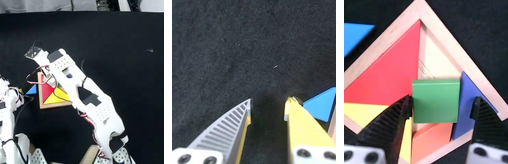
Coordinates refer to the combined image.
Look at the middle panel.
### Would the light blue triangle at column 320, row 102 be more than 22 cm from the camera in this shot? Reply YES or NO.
NO

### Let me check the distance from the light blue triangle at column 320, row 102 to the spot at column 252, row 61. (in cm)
7.3 cm

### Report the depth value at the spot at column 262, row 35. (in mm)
146 mm

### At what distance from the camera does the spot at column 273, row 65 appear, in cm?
14.5 cm

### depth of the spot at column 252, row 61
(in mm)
145 mm

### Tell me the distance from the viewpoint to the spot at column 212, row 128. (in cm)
10.0 cm

